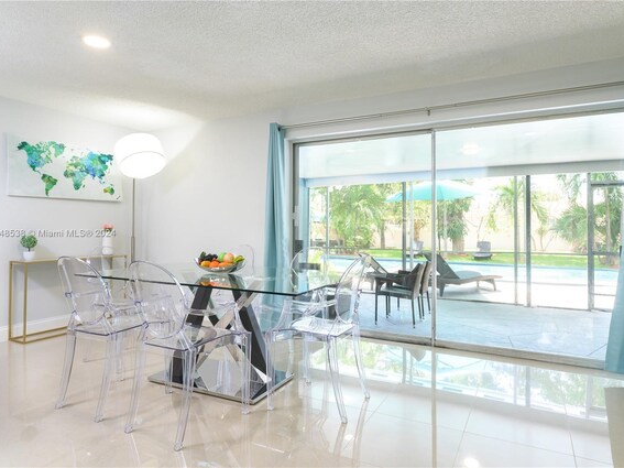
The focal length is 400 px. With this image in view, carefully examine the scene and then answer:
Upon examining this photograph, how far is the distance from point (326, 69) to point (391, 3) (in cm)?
107

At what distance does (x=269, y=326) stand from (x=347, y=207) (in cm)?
173

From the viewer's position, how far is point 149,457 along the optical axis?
2025 mm

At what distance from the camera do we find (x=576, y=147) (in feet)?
11.0

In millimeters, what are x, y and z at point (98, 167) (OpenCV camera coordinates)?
(-2671, -827, 5060)

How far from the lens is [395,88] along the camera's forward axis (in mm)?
3846

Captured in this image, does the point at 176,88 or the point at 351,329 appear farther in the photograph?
the point at 176,88

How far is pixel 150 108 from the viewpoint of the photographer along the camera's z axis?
14.9ft

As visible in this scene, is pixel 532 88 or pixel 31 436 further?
pixel 532 88

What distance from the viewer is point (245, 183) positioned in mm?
4772

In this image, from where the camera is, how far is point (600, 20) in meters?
2.56

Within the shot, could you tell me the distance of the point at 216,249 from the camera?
499 cm

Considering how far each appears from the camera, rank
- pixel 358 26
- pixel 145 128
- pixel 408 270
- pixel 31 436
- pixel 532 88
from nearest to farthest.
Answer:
pixel 31 436, pixel 358 26, pixel 532 88, pixel 408 270, pixel 145 128

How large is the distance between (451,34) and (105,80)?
121 inches

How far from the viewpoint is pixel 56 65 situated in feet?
11.2

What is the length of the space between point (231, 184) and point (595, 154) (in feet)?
12.3

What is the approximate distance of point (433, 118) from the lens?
12.4 feet

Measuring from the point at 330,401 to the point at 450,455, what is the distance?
88 centimetres

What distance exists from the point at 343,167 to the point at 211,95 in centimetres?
158

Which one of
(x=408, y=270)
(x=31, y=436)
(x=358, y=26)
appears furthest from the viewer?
(x=408, y=270)

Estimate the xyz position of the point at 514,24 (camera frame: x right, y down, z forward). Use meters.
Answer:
(1.38, -1.43, 2.65)

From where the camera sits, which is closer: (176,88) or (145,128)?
(176,88)

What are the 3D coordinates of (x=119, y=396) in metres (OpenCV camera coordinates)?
(-1.34, 1.13, 2.80)
